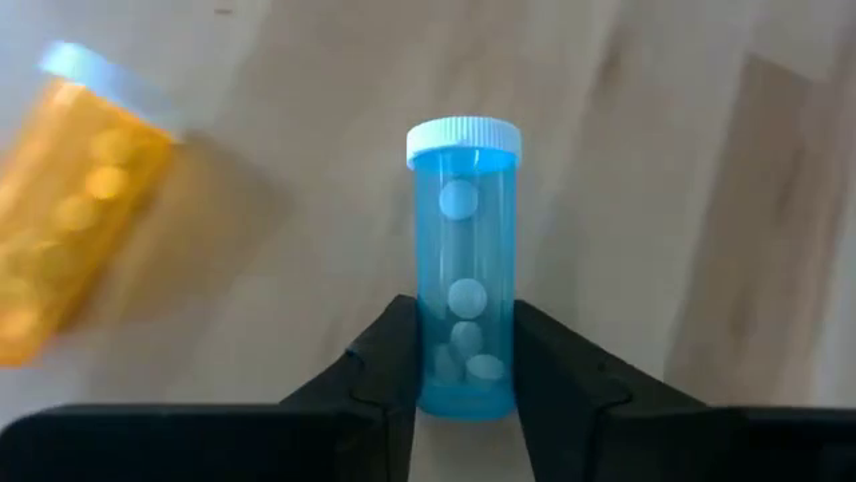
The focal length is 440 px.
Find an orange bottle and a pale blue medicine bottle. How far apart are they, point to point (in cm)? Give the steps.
Orange bottle: at (67, 201), depth ≈ 9.1 cm
Pale blue medicine bottle: at (463, 255), depth ≈ 8.9 cm
Difference across the image ≈ 8.5 cm
Depth difference = 9.1 − 8.9 = 0.2 cm
Straight-line distance = √(difference across the image² + depth difference²) = √(8.5² + 0.2²) = 8.5 cm
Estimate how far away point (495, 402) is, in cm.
8.8
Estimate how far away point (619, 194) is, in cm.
11.7
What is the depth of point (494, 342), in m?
0.089
